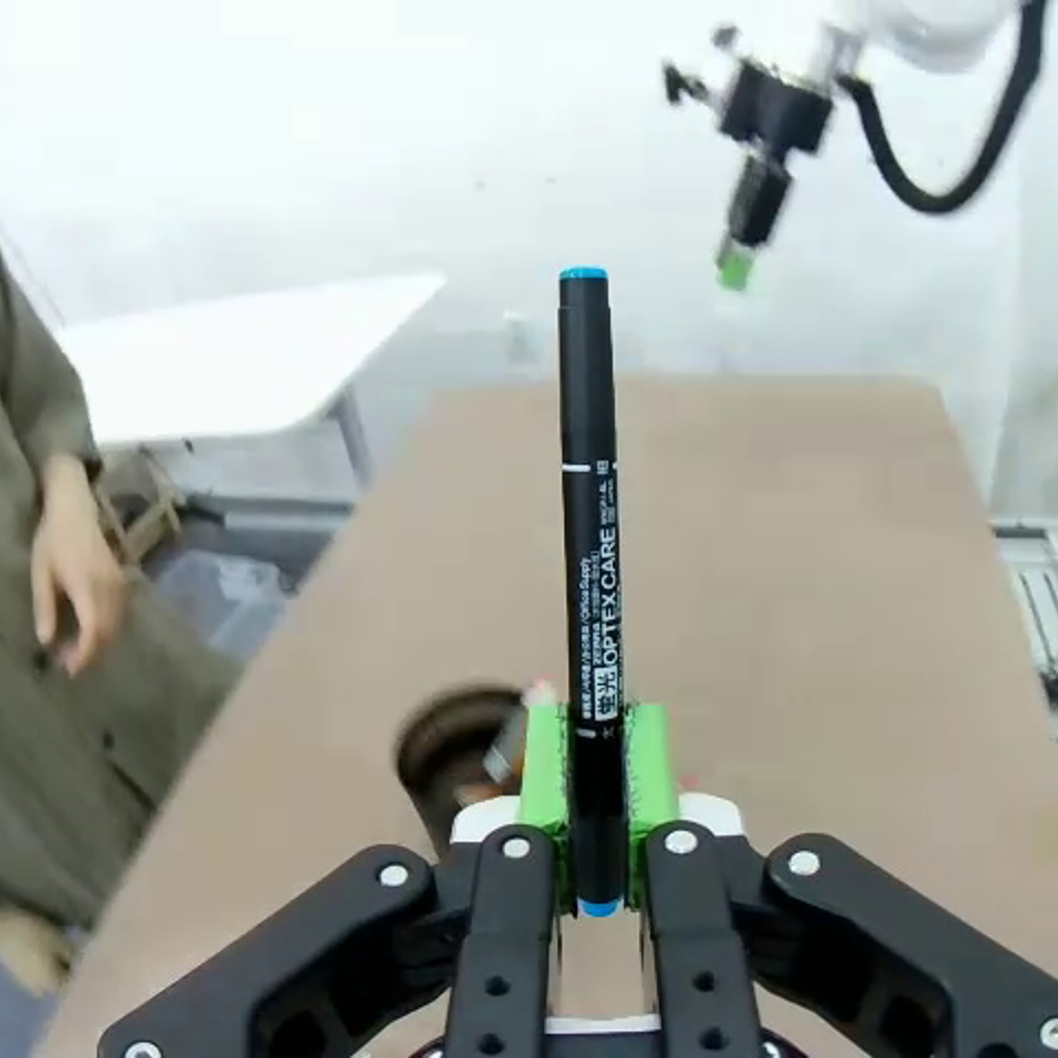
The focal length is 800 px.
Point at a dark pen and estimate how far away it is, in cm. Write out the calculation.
Location: (587, 598)
Opposite edges: (587, 269), (600, 913)
Apparent span = sqrt((600 - 587)**2 + (913 - 269)**2) = 644 px
True span ~ 11.4 cm
Depth = focal length * true span / apparent span = 800 * 11.4 / 644 = 14.2 cm
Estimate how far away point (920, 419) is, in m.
0.77
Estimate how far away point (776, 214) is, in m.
0.56
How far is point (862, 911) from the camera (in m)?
0.09
